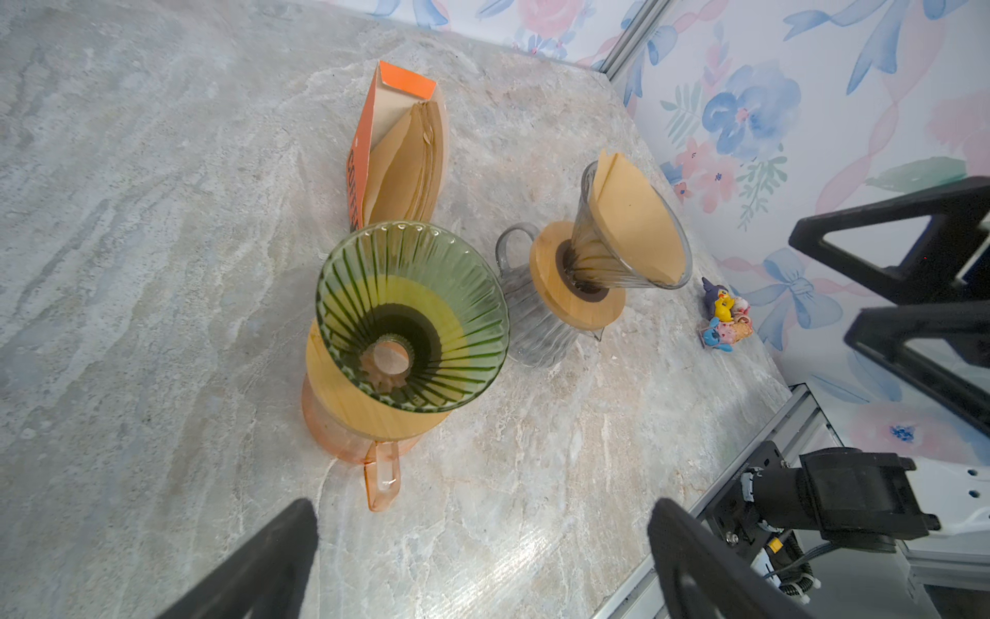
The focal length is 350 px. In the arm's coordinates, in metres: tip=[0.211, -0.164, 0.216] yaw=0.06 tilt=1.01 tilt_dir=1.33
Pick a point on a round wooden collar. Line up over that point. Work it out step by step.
Round wooden collar: at (369, 418)
Where the gripper would land: (377, 513)
Gap right in the image: about -0.019 m
Gap up in the image: about 0.045 m
Image right, in the arm's axes = (cos(yaw), sin(yaw)) = (cos(0.06), sin(0.06)) = (0.998, 0.060)
Image up, in the arm's axes = (-sin(yaw), cos(yaw)) = (-0.060, 0.998)
Move = gap right * image right + gap up * image up = -0.019 * (0.998, 0.060) + 0.045 * (-0.060, 0.998) = (-0.022, 0.044) m
Goal = tip + move = (0.211, -0.164) + (-0.022, 0.044) = (0.189, -0.120) m
Distance to move = sqrt((-0.022)^2 + 0.044^2) = 0.049 m
Lined up before the move (within 0.02 m)? 0.049 >= 0.02, so no
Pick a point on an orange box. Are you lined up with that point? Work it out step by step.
Orange box: at (400, 86)
Where the gripper would land: (377, 513)
Gap right in the image: about -0.032 m (measured parallel to the ground, though from here the point appears right of the landing spot)
Gap up in the image: about 0.305 m
Image right, in the arm's axes = (cos(yaw), sin(yaw)) = (cos(0.06), sin(0.06)) = (0.998, 0.060)
Image up, in the arm's axes = (-sin(yaw), cos(yaw)) = (-0.060, 0.998)
Move = gap right * image right + gap up * image up = -0.032 * (0.998, 0.060) + 0.305 * (-0.060, 0.998) = (-0.050, 0.302) m
Goal = tip + move = (0.211, -0.164) + (-0.050, 0.302) = (0.161, 0.138) m
Distance to move = sqrt((-0.050)^2 + 0.302^2) = 0.306 m
Lined up (within 0.02 m)? 0.306 >= 0.02, so no
